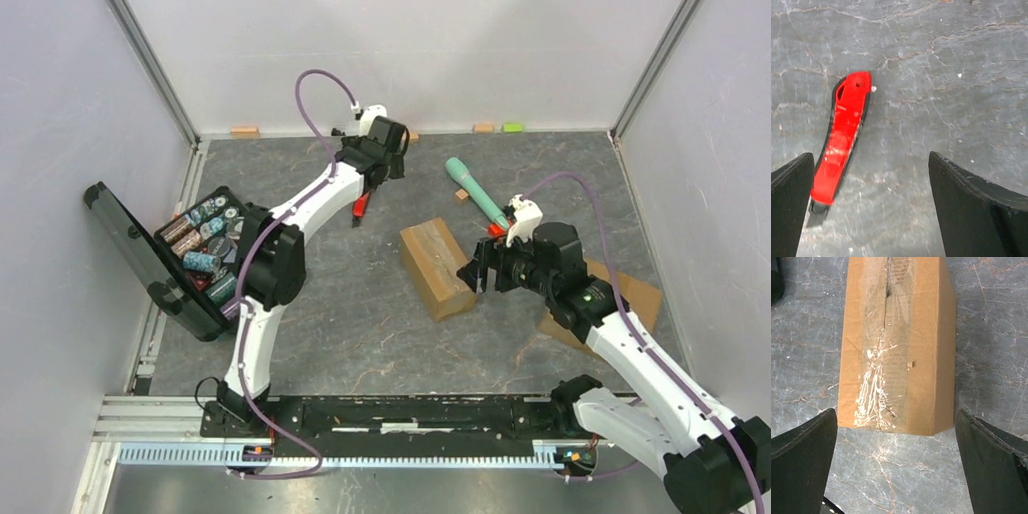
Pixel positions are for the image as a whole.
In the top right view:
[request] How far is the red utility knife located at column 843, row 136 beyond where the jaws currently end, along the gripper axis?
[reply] Approximately 6.0 cm.
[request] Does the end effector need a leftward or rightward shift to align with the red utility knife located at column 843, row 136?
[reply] Left.
